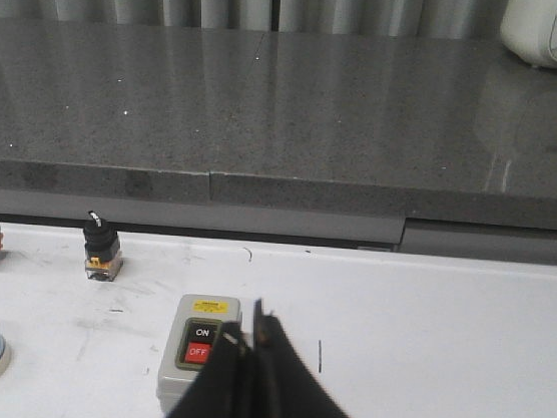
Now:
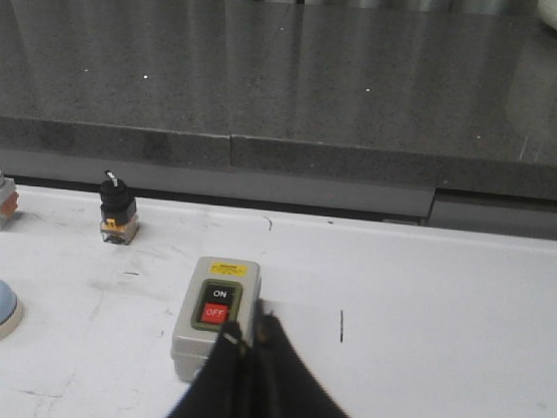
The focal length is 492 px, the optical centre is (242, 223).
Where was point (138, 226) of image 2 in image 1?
[122, 261]
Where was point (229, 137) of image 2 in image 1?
[208, 174]
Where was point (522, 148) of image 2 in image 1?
[484, 178]
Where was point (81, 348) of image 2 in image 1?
[69, 389]
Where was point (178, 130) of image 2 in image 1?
[159, 168]
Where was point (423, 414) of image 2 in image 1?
out of view
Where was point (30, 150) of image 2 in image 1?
[14, 189]
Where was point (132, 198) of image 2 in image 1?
[115, 236]
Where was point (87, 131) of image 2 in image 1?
[70, 171]
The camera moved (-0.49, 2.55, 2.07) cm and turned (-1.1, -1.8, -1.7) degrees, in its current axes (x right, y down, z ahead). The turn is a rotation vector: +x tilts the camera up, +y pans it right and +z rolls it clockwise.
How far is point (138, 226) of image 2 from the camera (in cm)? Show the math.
In image 1: (122, 261)
Lens distortion: small
Without the rotation = (122, 261) rotated by (1.1, 1.8, 1.7) degrees = (137, 248)
Disparity in y = 248 - 226 = 22 px
Pixels from centre = 248 - 223 = 25 px
Depth = (focal length · move down - pixels from centre · move ahead) / disparity = (492 · 2.55 - 25 · 2.07) / 22 = (1254.6 - 51.75) / 22 = 1202.85 / 22 = 54.7 cm
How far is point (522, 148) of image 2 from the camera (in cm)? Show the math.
In image 1: (484, 178)
Lens distortion: small
Without the rotation = (484, 178) rotated by (1.1, 1.8, 1.7) degrees = (505, 175)
Disparity in y = 175 - 148 = 27 px
Pixels from centre = 175 - 223 = -48 px
Depth = (focal length · move down - pixels from centre · move ahead) / disparity = (492 · 2.55 - (-48) · 2.07) / 27 = (1254.6 - (-99.36)) / 27 = 1353.96 / 27 = 50.1 cm
